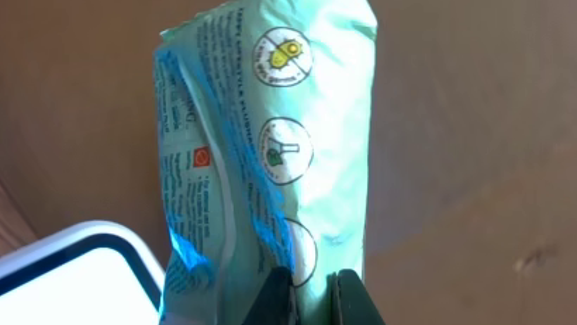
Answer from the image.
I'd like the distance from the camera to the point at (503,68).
About 19 cm

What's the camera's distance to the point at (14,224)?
About 28 cm

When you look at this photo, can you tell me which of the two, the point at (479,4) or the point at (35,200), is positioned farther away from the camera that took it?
The point at (35,200)

